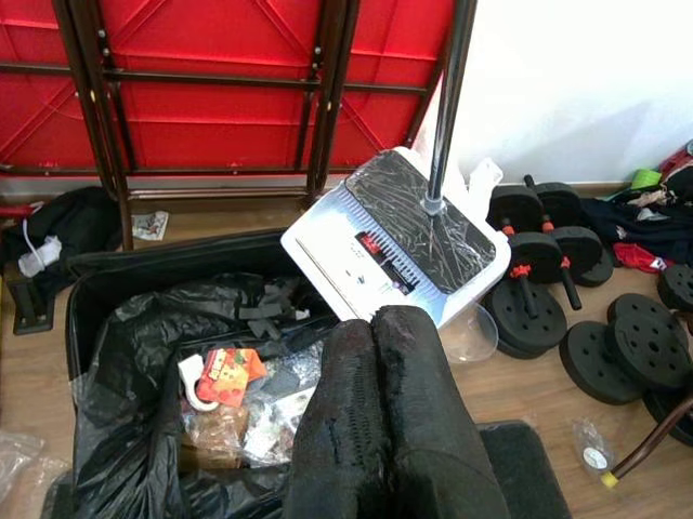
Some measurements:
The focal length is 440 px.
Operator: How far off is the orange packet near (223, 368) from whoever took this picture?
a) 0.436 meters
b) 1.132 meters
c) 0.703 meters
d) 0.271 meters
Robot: c
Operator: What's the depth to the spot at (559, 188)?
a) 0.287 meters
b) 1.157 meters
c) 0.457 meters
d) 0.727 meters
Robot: b
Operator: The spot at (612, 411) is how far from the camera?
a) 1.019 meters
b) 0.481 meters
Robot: a
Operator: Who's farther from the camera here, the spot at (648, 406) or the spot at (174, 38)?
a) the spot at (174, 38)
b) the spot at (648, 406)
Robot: b
